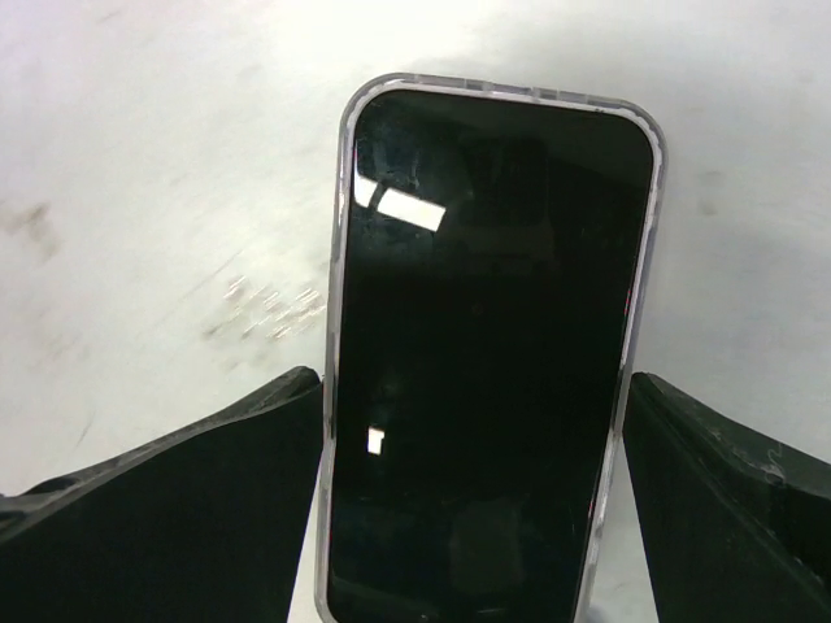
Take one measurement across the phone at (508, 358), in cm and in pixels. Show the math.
Physical size ≈ 7.2 cm
Endpoints: (328, 345), (628, 367)
Apparent size = √((628 − 328)² + (367 − 345)²) = 301 px
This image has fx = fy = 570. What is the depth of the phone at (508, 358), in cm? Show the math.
Distance = focal length × physical size / apparent size = 570 × 7.2 / 301 = 13.6 cm
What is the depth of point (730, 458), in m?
0.086
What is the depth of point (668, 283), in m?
0.152
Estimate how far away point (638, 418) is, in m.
0.128
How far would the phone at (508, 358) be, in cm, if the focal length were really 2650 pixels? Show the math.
Distance = focal length × physical size / apparent size = 2650 × 7.2 / 301 = 63.4 cm
